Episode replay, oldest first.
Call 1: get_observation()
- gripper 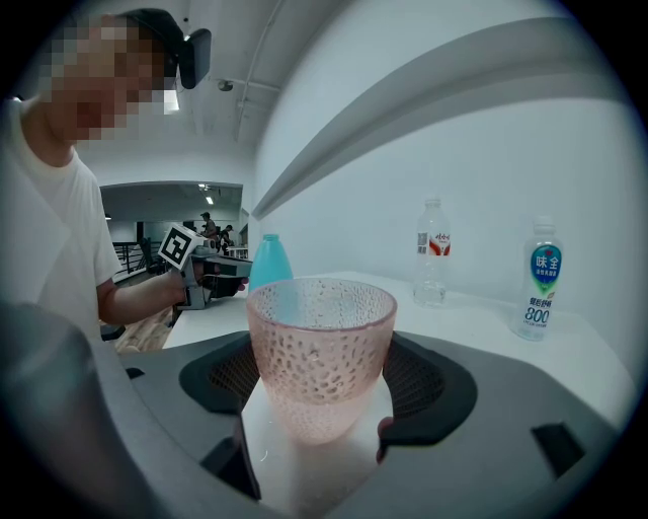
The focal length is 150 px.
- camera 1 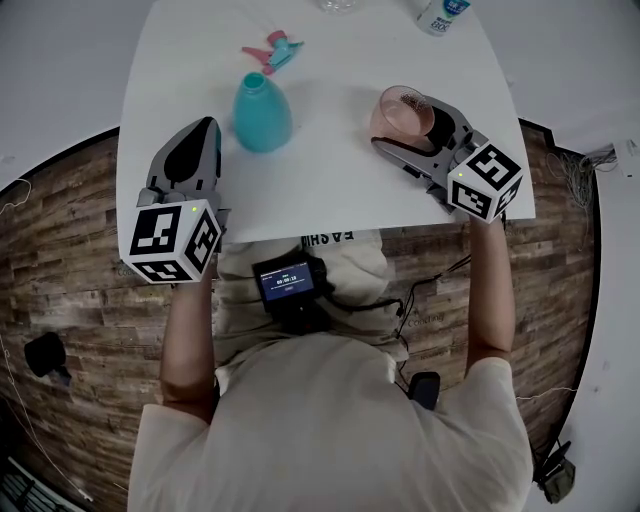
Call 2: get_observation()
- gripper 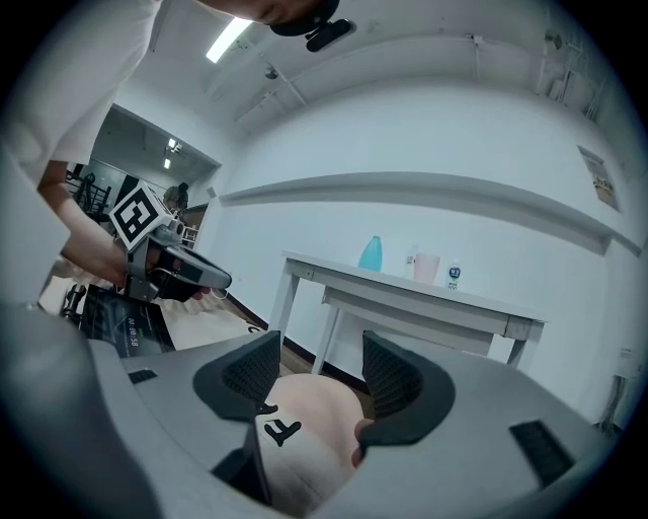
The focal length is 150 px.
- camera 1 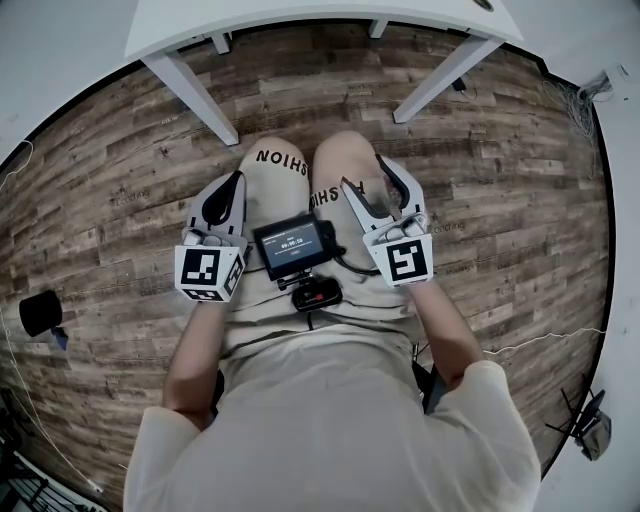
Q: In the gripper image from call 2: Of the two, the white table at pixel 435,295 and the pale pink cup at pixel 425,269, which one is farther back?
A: the pale pink cup
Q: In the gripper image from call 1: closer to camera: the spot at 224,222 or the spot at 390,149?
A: the spot at 390,149
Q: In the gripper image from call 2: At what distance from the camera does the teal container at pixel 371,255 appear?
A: ~51.7 cm
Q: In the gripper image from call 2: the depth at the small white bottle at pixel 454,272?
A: ~55.4 cm
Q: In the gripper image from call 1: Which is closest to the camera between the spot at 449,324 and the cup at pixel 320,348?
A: the cup at pixel 320,348
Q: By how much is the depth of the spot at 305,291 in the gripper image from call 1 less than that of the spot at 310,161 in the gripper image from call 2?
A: 130.2 cm
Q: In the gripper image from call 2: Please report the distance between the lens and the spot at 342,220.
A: ~123.6 cm
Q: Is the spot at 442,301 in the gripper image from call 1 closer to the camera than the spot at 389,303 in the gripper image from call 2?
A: yes
